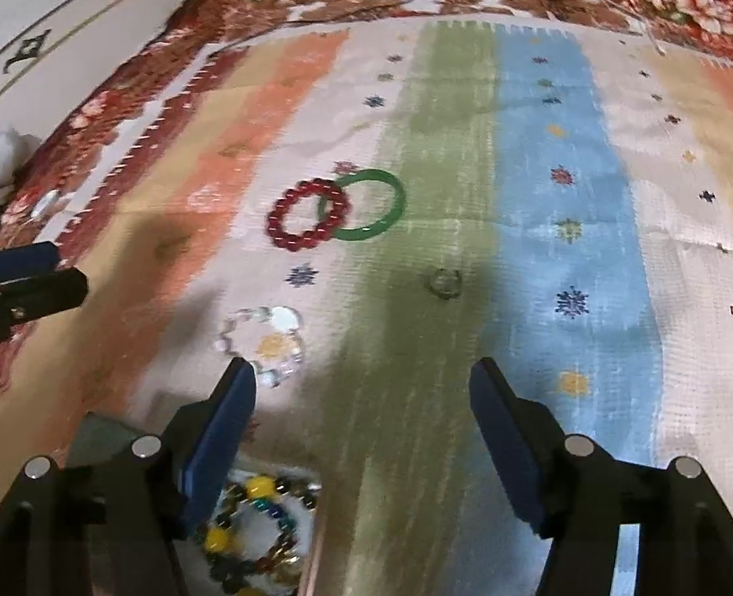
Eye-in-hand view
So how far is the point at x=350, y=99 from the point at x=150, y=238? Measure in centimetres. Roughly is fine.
26 centimetres

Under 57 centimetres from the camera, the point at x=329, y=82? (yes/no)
yes

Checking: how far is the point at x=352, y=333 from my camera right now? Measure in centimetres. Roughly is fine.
26 centimetres

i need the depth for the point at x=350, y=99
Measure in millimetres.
417 millimetres

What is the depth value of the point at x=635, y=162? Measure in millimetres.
289 millimetres

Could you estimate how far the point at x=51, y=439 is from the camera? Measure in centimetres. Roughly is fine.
24 centimetres

